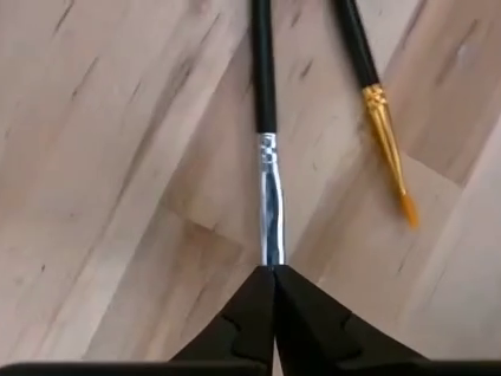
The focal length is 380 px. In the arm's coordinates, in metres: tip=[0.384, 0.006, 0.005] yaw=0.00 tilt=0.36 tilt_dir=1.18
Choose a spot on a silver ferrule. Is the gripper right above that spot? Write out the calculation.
Silver ferrule: at (272, 194)
Spot straight below the gripper: (270, 271)
Gap right in the picture ≈ 0.000 m
Gap up in the picture ≈ 0.024 m
Picture right, in the arm's axes = (cos(yaw), sin(yaw)) = (cos(0.00), sin(0.00)) = (1.000, 0.000)
Picture up, in the arm's axes = (-sin(yaw), cos(yaw)) = (0.000, 1.000)
Move = gap right * picture right + gap up * picture up = 0.000 * (1.000, 0.000) + 0.024 * (0.000, 1.000) = (0.000, 0.024) m
New position = tip + move = (0.384, 0.006) + (0.000, 0.024) = (0.384, 0.030) m
Length of the move = sqrt(0.000^2 + 0.024^2) = 0.024 m
Lined up (within 0.02 m)? 0.024 >= 0.02, so no
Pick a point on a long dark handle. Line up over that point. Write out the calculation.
Long dark handle: at (264, 78)
Spot straight below the gripper: (270, 271)
Gap right in the picture ≈ -0.004 m
Gap up in the picture ≈ 0.058 m
Picture right, in the arm's axes = (cos(yaw), sin(yaw)) = (cos(0.00), sin(0.00)) = (1.000, 0.000)
Picture up, in the arm's axes = (-sin(yaw), cos(yaw)) = (0.000, 1.000)
Move = gap right * picture right + gap up * picture up = -0.004 * (1.000, 0.000) + 0.058 * (0.000, 1.000) = (-0.004, 0.058) m
New position = tip + move = (0.384, 0.006) + (-0.004, 0.058) = (0.380, 0.064) m
Length of the move = sqrt((-0.004)^2 + 0.058^2) = 0.058 m
Lined up to begin with (within 0.02 m)? 0.058 >= 0.02, so no
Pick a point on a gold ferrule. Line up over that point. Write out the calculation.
Gold ferrule: at (373, 96)
Spot straight below the gripper: (270, 271)
Gap right in the picture ≈ 0.031 m
Gap up in the picture ≈ 0.055 m
Picture right, in the arm's axes = (cos(yaw), sin(yaw)) = (cos(0.00), sin(0.00)) = (1.000, 0.000)
Picture up, in the arm's axes = (-sin(yaw), cos(yaw)) = (0.000, 1.000)
Move = gap right * picture right + gap up * picture up = 0.031 * (1.000, 0.000) + 0.055 * (0.000, 1.000) = (0.031, 0.055) m
New position = tip + move = (0.384, 0.006) + (0.031, 0.055) = (0.415, 0.061) m
Length of the move = sqrt(0.031^2 + 0.055^2) = 0.063 m
Lined up to begin with (within 0.02 m)? 0.063 >= 0.02, so no
